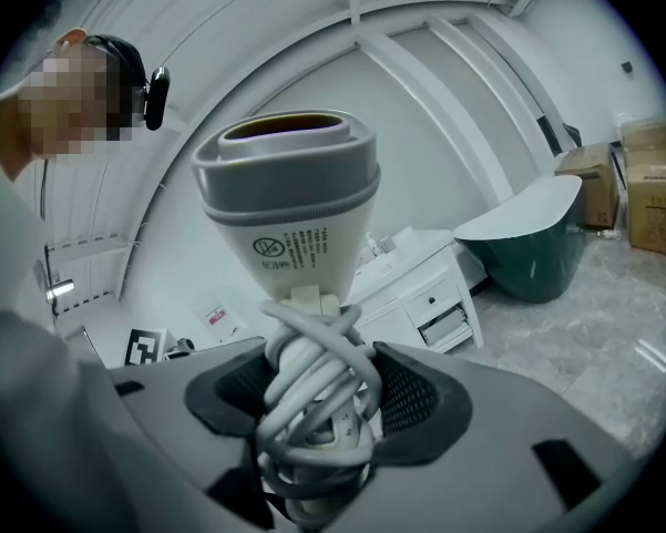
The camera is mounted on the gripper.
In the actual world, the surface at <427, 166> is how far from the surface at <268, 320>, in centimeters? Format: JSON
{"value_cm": 198.0}
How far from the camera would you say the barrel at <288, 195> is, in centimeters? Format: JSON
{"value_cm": 4.9}
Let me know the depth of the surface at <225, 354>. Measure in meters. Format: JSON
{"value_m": 0.063}
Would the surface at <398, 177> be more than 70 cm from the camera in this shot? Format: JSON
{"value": true}
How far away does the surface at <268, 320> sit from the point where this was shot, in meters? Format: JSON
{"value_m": 1.485}
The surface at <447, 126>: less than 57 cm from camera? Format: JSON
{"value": false}
